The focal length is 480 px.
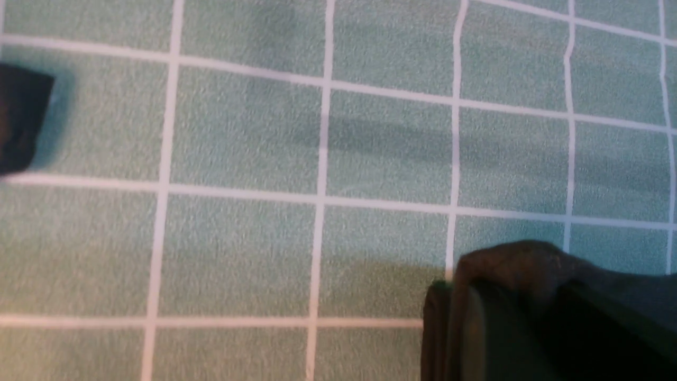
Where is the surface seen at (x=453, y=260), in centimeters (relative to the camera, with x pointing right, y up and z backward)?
(3.9, -2.2, -16.7)

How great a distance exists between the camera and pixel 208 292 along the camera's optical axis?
0.14m

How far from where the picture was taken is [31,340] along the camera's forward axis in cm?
12.8

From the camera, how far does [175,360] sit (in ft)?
0.45

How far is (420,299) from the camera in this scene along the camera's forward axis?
0.16 meters

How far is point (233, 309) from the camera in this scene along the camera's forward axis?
14.4 centimetres

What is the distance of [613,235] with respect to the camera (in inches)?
7.34

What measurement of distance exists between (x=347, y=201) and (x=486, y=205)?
5.2cm

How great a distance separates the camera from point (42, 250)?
13.1 cm

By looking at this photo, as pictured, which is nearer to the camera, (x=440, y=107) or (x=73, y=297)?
(x=73, y=297)

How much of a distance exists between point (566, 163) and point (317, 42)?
104 millimetres

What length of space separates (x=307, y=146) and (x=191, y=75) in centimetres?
4.1

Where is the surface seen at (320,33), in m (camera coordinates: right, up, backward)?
(-0.006, 0.054, -0.159)

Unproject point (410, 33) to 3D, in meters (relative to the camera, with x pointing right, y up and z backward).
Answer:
(0.025, 0.057, -0.169)

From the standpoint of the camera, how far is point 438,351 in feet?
0.49

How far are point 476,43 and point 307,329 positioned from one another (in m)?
0.12

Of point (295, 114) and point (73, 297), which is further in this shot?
point (295, 114)

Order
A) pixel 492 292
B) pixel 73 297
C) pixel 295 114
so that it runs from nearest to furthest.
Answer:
pixel 492 292, pixel 73 297, pixel 295 114

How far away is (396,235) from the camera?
0.16 metres

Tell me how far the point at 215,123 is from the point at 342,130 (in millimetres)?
41

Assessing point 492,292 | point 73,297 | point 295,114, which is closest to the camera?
point 492,292

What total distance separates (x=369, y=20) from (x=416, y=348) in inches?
4.42
